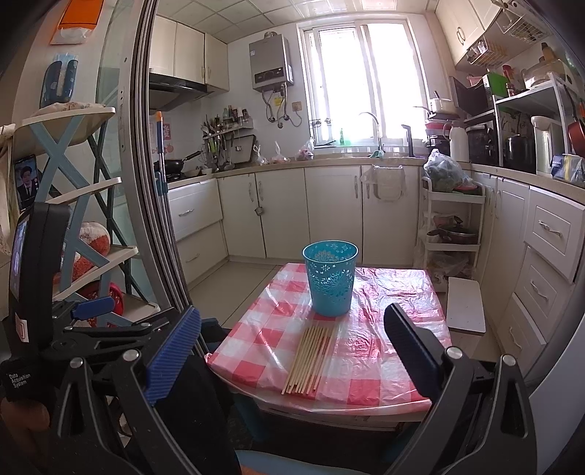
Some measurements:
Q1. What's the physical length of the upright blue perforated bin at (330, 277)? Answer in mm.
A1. ~194 millimeters

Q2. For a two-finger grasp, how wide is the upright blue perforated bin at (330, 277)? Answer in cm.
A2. ~10.8 centimeters

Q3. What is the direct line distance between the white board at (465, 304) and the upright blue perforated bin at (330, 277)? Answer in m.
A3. ~0.648 meters

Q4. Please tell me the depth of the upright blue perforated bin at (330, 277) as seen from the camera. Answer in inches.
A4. ~18.7 inches

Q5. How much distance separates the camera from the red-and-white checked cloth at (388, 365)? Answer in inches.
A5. ~13.8 inches

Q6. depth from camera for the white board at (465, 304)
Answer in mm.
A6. ~665 millimeters

